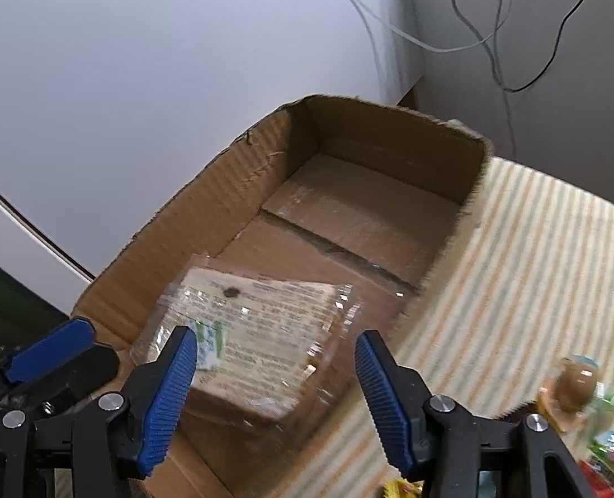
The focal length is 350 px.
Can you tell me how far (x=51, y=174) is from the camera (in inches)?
7.92

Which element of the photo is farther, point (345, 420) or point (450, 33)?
point (450, 33)

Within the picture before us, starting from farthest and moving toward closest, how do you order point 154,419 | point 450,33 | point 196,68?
1. point 450,33
2. point 196,68
3. point 154,419

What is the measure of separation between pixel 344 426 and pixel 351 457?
0.063ft

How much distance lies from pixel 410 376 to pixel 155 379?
0.07 meters

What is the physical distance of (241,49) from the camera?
289mm

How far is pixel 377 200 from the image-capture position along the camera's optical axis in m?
0.26

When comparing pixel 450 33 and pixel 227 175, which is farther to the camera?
pixel 450 33

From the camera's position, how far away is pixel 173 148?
0.920 ft

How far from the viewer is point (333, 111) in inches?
10.22

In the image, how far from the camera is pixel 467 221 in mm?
156

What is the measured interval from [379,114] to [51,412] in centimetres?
25.8

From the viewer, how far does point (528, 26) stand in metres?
0.36

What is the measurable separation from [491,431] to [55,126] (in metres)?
0.29

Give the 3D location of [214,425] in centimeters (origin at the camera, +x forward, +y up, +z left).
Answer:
(18.7, -10.9, 5.5)

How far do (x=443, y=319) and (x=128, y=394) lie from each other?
0.18 m

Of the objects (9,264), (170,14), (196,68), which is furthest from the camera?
(196,68)

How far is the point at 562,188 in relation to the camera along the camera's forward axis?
0.22 meters

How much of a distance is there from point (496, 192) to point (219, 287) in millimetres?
211

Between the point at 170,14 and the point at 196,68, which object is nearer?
the point at 170,14

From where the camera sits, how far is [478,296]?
0.641 feet

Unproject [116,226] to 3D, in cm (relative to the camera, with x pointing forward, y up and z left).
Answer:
(26.4, 1.9, 16.3)

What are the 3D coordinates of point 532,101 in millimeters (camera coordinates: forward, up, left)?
(457, 246, -391)
